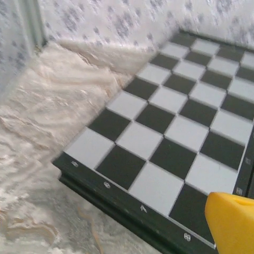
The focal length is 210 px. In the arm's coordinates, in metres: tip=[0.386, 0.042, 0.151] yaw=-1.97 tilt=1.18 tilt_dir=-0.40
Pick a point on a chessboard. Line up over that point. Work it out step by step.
Chessboard: at (180, 133)
Where the gripper would land: (100, 251)
Offset right in the picture: about 0.091 m
Offset up in the picture: about 0.119 m
Picture right, in the arm's axes = (cos(yaw), sin(yaw)) = (cos(-1.97), sin(-1.97)) = (-0.389, -0.921)
Picture up, in the arm's axes = (-sin(yaw), cos(yaw)) = (0.921, -0.389)
Move = offset right * picture right + offset up * picture up = 0.091 * (-0.389, -0.921) + 0.119 * (0.921, -0.389) = (0.074, -0.130) m
Goal = tip + move = (0.386, 0.042) + (0.074, -0.130) = (0.460, -0.088) m
Length of the move = sqrt(0.074^2 + (-0.130)^2) = 0.150 m
Lined up before moving (within 0.02 m)? 0.150 >= 0.02, so no
